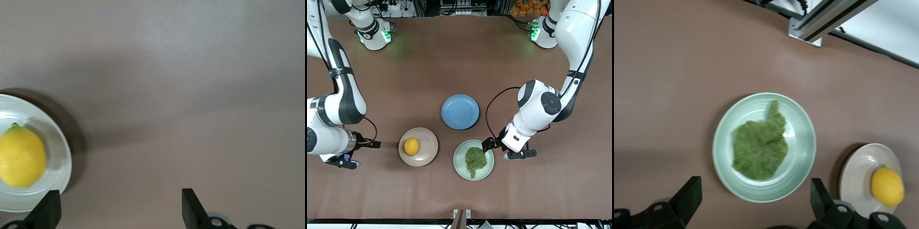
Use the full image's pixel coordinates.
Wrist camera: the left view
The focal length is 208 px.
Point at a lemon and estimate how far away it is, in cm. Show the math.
Position in the image: (20, 155)
Edge pixels: (7, 184), (32, 132)
Size in the image = sqrt((32 - 7)^2 + (184 - 132)^2) = 58 px
Actual size ≈ 7.5 cm
Depth = focal length * actual size / size in the image = 208 * 7.5 / 58 = 26.9 cm
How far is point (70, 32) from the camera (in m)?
0.27
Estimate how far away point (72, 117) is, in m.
0.31
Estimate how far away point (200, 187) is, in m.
0.35
